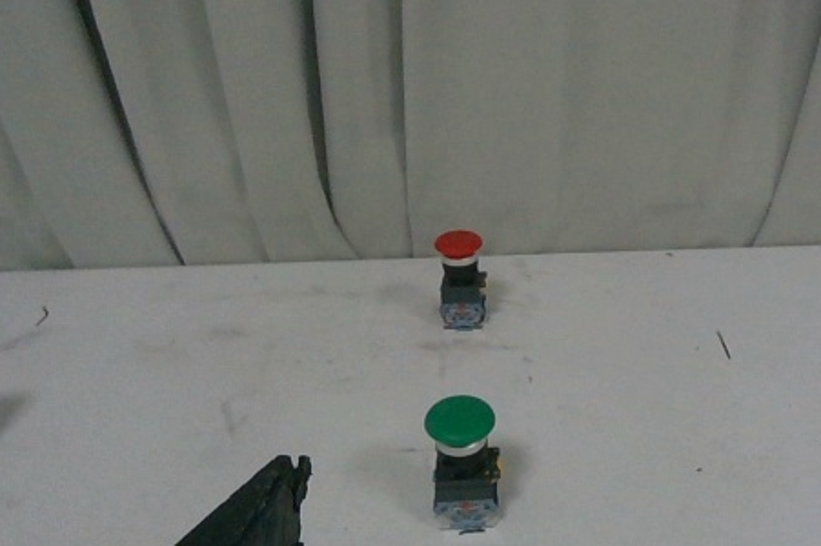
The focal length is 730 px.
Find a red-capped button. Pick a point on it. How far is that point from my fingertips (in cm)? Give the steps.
Where the fingertips would meet: at (567, 459), depth ~ 10.0 cm
Red-capped button: at (459, 242), depth ~ 58.0 cm
Forward = object depth - fingertip depth = 58.0 - 10.0 = 48.0 cm
Right of the fingertips ~ -4.9 cm
Down from the fingertips ~ -6.5 cm
Distance = sqrt(forward**2 + right**2 + down**2) = sqrt(48.0**2 + (-4.9)**2 + (-6.5)**2) = 48.7 cm
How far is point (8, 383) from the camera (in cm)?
56.1
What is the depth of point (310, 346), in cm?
58.9
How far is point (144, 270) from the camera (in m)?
0.71
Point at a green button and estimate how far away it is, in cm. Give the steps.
Location: (459, 423)
Edge pixels: (425, 421), (494, 421)
Size in the image = 494 - 425 = 69 px
Actual size ~ 3.8 cm
Distance = focal length * actual size / size in the image = 730 * 3.8 / 69 = 40.2 cm
